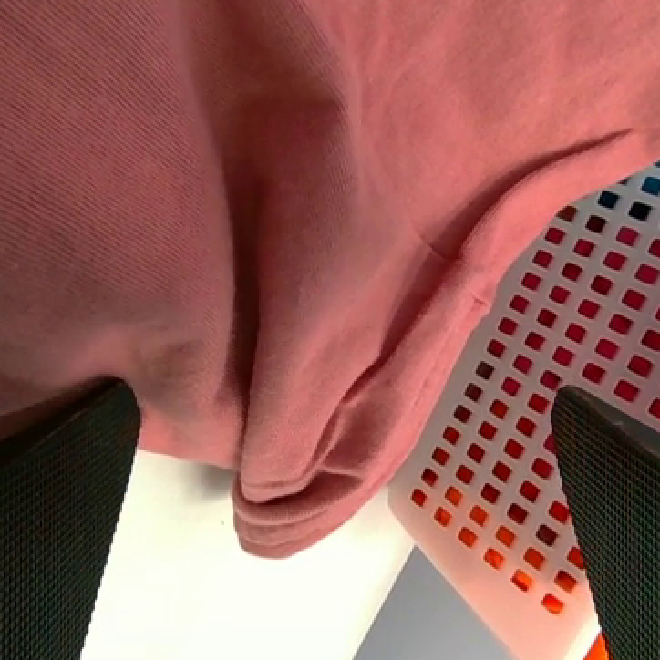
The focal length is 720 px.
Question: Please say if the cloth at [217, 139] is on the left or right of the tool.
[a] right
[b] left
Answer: [b]

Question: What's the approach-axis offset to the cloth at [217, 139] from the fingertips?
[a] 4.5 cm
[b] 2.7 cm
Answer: [b]

